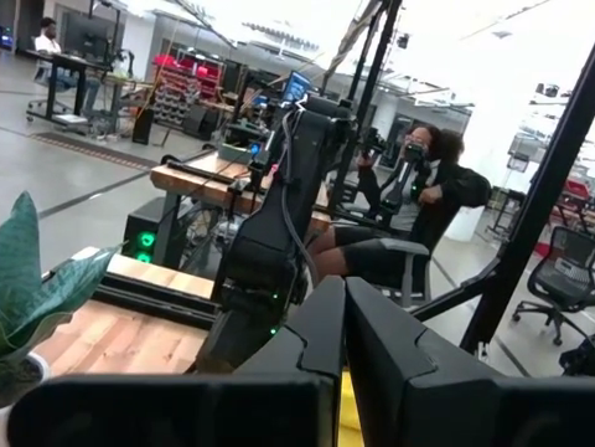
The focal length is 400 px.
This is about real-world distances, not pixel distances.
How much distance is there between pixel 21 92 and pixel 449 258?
5.942 meters

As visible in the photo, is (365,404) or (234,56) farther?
(234,56)

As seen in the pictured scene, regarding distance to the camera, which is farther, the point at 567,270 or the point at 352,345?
the point at 567,270

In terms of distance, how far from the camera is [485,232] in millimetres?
5430

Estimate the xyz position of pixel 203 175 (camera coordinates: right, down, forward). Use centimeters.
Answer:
(-42.1, -21.5, 183.4)

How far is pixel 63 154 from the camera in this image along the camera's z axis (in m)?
4.463

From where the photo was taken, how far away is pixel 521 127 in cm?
443.8

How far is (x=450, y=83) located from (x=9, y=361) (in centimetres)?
493.6

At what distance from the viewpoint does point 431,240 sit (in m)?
2.067

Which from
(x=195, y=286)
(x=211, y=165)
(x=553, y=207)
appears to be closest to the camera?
(x=553, y=207)

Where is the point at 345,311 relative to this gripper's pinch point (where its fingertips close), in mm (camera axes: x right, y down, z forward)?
(-4, -2, -24)

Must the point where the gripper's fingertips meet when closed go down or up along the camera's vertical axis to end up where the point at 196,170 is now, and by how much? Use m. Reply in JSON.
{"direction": "up", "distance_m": 0.262}

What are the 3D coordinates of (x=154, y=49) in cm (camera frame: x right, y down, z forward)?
(-177.4, -216.3, 505.3)

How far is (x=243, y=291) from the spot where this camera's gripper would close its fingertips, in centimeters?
33.9

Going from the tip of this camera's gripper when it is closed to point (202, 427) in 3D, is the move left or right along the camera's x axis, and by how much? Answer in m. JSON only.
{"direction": "left", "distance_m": 0.023}

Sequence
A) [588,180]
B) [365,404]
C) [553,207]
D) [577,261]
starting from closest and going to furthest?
[365,404] → [553,207] → [577,261] → [588,180]

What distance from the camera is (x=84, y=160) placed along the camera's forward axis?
14.674 feet

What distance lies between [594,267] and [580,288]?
1.646ft

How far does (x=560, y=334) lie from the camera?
3.380 m

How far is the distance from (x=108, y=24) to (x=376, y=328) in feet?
18.768

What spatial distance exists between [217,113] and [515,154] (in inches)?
140.26

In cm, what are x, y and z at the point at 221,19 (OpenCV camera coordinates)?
(-89.5, -240.5, 477.1)

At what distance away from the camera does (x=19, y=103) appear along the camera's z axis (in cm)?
534.9

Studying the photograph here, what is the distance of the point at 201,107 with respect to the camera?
4982 mm

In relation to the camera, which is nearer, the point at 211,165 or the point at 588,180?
the point at 211,165

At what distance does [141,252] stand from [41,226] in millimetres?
1178

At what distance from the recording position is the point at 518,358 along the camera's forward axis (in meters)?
2.868
